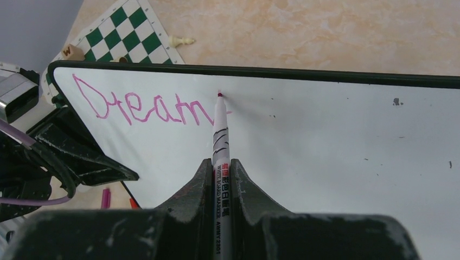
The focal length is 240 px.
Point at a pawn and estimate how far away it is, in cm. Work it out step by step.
Position in the image: (176, 40)
Edges: (168, 41), (194, 41)
Apparent span = 194 - 168 = 26 px
Actual span: about 5.1 cm
Distance = focal length * actual span / apparent span = 240 * 5.1 / 26 = 47.1 cm
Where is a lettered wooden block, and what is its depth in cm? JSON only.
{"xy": [72, 53], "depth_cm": 50.0}
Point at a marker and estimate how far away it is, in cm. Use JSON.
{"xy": [222, 248], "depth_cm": 9.1}
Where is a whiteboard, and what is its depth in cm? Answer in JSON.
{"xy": [345, 150], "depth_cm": 16.5}
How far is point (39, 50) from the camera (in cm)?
56.6
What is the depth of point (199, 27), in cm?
44.5
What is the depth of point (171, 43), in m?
0.46
